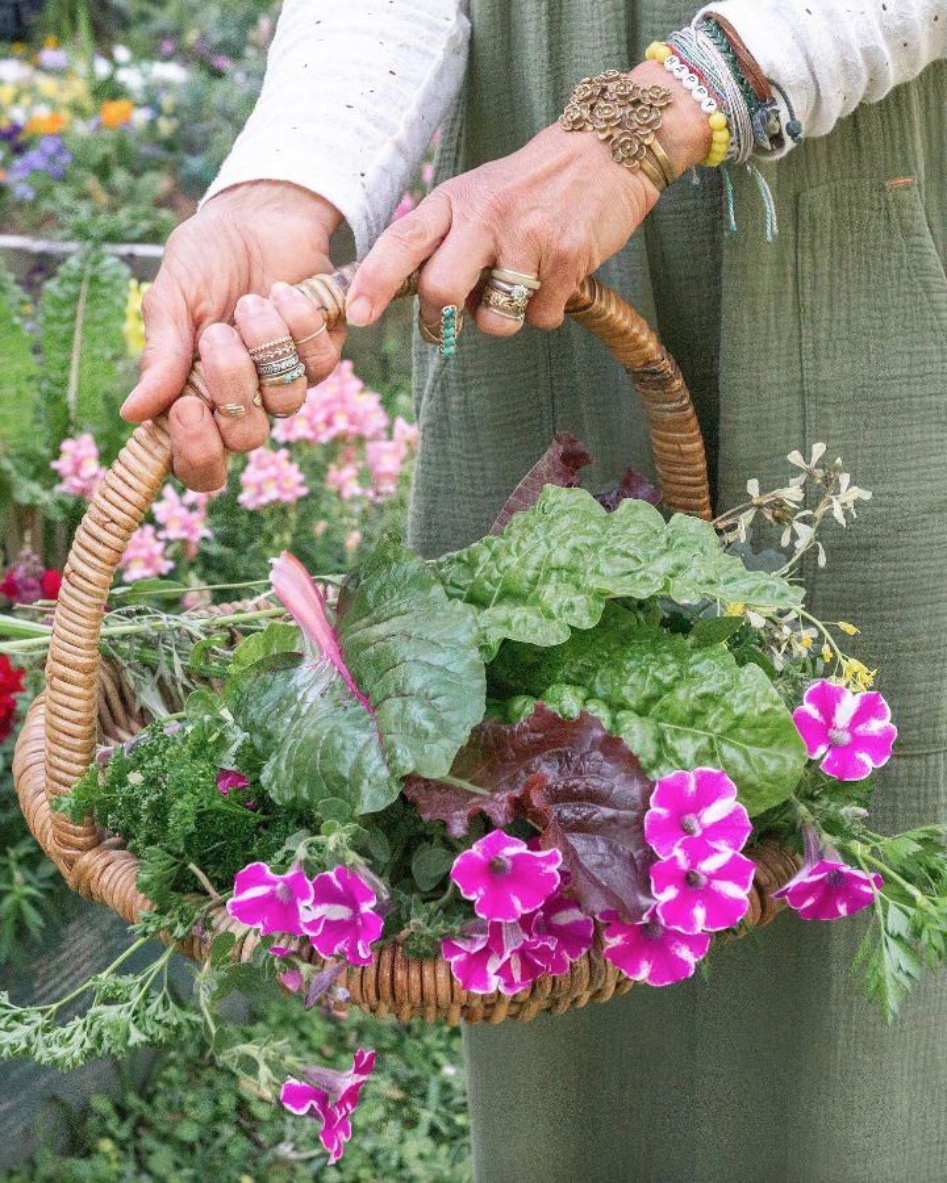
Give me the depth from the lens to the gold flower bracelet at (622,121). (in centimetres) 94.0 centimetres
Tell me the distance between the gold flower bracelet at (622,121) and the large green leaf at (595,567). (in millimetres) 221 millimetres
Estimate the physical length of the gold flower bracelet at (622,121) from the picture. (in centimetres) 6.4 centimetres
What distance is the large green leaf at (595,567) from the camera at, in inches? 36.1 inches
